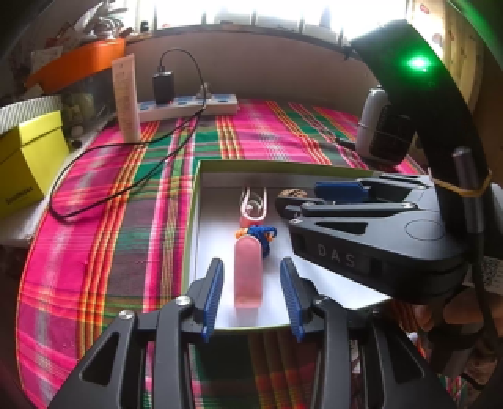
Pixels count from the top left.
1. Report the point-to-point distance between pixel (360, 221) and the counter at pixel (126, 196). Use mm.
Roughly 214 millimetres in a straight line.
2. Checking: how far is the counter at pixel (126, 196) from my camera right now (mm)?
181 millimetres or so.
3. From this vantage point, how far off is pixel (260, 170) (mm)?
Close to 189 millimetres.
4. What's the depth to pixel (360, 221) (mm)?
It's roughly 73 millimetres from the lens.
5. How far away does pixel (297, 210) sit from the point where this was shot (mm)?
128 millimetres.
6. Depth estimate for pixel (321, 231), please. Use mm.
Roughly 78 millimetres from the viewpoint.
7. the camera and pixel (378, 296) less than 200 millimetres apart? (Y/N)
Y
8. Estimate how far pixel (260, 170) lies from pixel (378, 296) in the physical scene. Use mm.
Around 166 millimetres, point to point.
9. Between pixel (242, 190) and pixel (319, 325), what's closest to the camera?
Looks like pixel (319, 325).
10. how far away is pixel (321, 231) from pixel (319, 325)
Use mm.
Around 39 millimetres, point to point.
